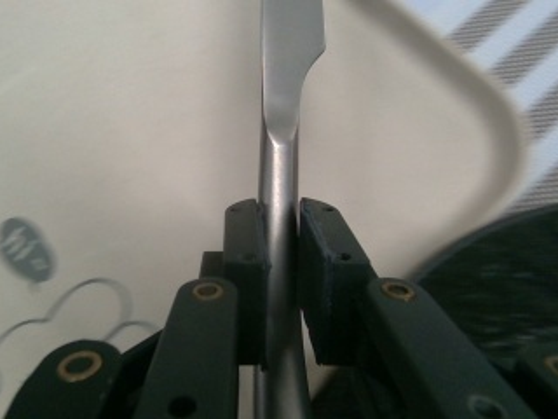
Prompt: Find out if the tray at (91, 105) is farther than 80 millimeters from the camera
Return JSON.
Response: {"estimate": true}

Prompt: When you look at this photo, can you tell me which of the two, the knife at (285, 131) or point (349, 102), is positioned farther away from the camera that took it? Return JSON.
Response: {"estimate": "point (349, 102)"}

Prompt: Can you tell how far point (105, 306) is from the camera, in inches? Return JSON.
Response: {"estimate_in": 5.7}

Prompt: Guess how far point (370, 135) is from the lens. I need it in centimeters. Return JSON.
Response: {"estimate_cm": 16.2}

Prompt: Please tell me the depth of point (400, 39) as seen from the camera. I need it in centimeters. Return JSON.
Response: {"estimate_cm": 16.7}

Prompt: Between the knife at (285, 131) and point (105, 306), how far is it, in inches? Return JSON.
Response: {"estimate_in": 3.9}

